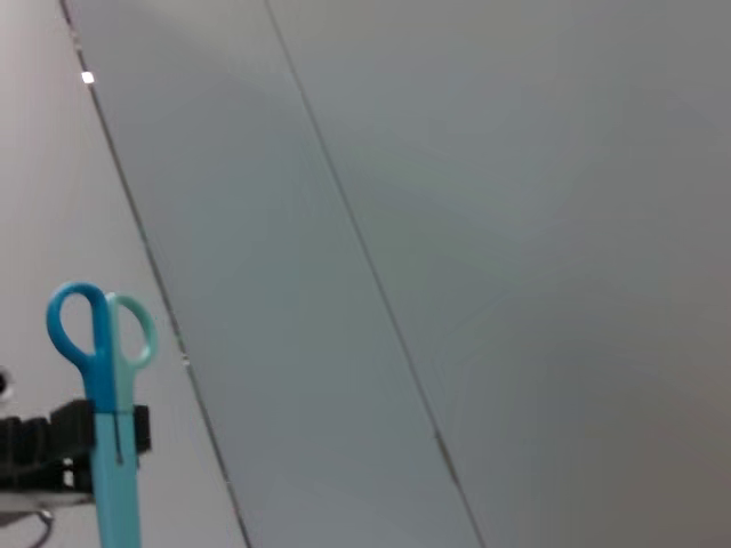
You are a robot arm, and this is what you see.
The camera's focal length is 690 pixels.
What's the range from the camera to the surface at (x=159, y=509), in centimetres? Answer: approx. 84.5cm
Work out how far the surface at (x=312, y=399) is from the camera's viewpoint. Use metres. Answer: approx. 0.742m
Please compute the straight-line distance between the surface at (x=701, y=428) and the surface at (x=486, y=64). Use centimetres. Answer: approx. 29.3cm
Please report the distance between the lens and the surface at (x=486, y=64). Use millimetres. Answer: approx. 516mm
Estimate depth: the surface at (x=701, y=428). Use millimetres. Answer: approx. 446mm
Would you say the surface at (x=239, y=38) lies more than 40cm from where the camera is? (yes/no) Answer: yes
